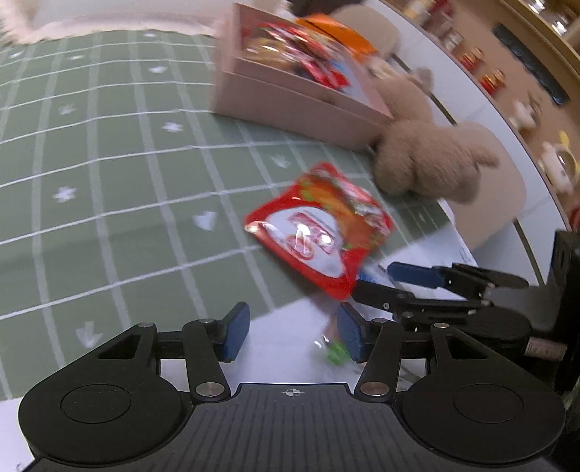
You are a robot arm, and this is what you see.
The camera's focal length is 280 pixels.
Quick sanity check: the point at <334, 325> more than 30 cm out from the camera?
No
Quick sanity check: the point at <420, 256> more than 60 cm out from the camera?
No
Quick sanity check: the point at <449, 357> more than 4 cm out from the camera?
Yes
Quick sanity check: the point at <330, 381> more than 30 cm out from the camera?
No
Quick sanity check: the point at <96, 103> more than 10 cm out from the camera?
Yes
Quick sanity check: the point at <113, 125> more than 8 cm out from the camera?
Yes
